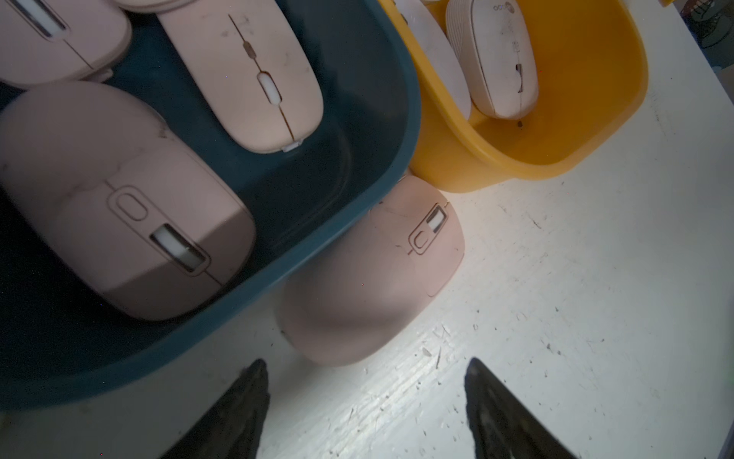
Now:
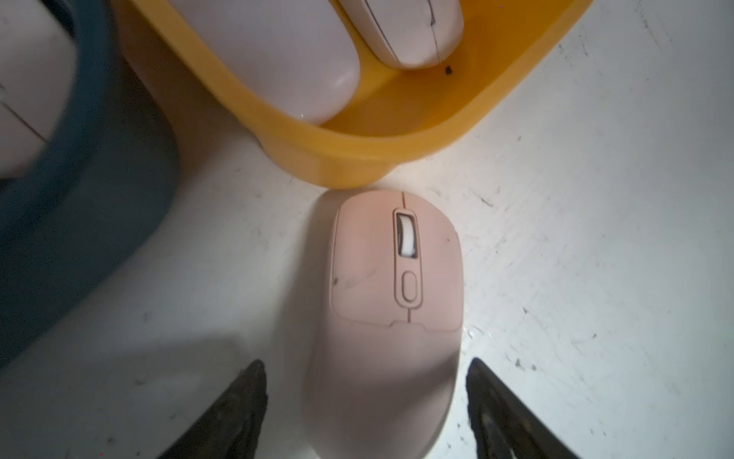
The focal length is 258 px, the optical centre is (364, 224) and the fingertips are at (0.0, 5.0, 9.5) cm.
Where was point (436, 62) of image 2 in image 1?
[518, 117]
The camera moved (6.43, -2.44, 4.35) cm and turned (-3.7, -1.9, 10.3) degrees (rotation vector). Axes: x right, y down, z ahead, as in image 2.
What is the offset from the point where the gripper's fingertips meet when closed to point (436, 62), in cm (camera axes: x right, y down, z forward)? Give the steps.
Same point in image 1: (518, 117)
Lens distortion: small
Without the rotation = (518, 117) rotated by (3.7, 1.9, -10.3) degrees = (511, 66)
Parallax in x = 511 - 436 = 75 px
Pixels from centre = 511 - 364 = 147 px
Depth = (focal length × move right - pixels from centre × move ahead) / parallax = (258 × 6.43 - 147 × 4.35) / 75 = (1658.94 - 639.45) / 75 = 1019.49 / 75 = 13.6 cm
Right of the camera ≈ 3.8 cm
Down from the camera ≈ -8.0 cm
Offset = (right, down, depth) - fingertips = (3.8, -8.0, 13.6) - (0.0, 5.0, 9.5) = (3.8, -13.0, 4.1) cm
Between the fingers? no
